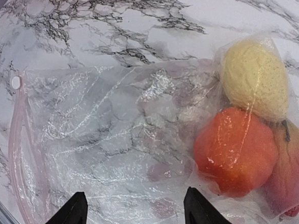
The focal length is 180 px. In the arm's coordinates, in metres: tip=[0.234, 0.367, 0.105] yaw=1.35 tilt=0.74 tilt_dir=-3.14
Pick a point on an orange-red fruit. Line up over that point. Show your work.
Orange-red fruit: pixel (236, 150)
Spot straight below the gripper: (151, 178)
Error right in the image: about 0.074 m
Error up in the image: about 0.026 m
Image right, in the arm's axes = (cos(yaw), sin(yaw)) = (cos(1.35), sin(1.35)) = (0.219, 0.976)
Image up, in the arm's axes = (-sin(yaw), cos(yaw)) = (-0.976, 0.219)
Move = error right * image right + error up * image up = 0.074 * (0.219, 0.976) + 0.026 * (-0.976, 0.219) = (-0.009, 0.078) m
New position = tip + move = (0.234, 0.367) + (-0.009, 0.078) = (0.225, 0.445) m
Distance to move = sqrt((-0.009)^2 + 0.078^2) = 0.079 m
Already lined up (within 0.02 m)? 0.079 >= 0.02, so no
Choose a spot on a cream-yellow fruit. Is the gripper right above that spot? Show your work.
Cream-yellow fruit: pixel (253, 79)
Spot straight below the gripper: (151, 178)
Error right in the image: about 0.098 m
Error up in the image: about 0.084 m
Image right, in the arm's axes = (cos(yaw), sin(yaw)) = (cos(1.35), sin(1.35)) = (0.219, 0.976)
Image up, in the arm's axes = (-sin(yaw), cos(yaw)) = (-0.976, 0.219)
Move = error right * image right + error up * image up = 0.098 * (0.219, 0.976) + 0.084 * (-0.976, 0.219) = (-0.061, 0.114) m
New position = tip + move = (0.234, 0.367) + (-0.061, 0.114) = (0.173, 0.481) m
Distance to move = sqrt((-0.061)^2 + 0.114^2) = 0.129 m
Lined up (within 0.02 m)? 0.129 >= 0.02, so no
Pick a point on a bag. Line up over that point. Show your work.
Bag: pixel (105, 132)
Spot straight below the gripper: (151, 178)
Error right in the image: about -0.053 m
Error up in the image: about 0.053 m
Image right, in the arm's axes = (cos(yaw), sin(yaw)) = (cos(1.35), sin(1.35)) = (0.219, 0.976)
Image up, in the arm's axes = (-sin(yaw), cos(yaw)) = (-0.976, 0.219)
Move = error right * image right + error up * image up = -0.053 * (0.219, 0.976) + 0.053 * (-0.976, 0.219) = (-0.063, -0.040) m
New position = tip + move = (0.234, 0.367) + (-0.063, -0.040) = (0.171, 0.327) m
Distance to move = sqrt((-0.063)^2 + (-0.040)^2) = 0.075 m
Already lined up (within 0.02 m)? 0.075 >= 0.02, so no
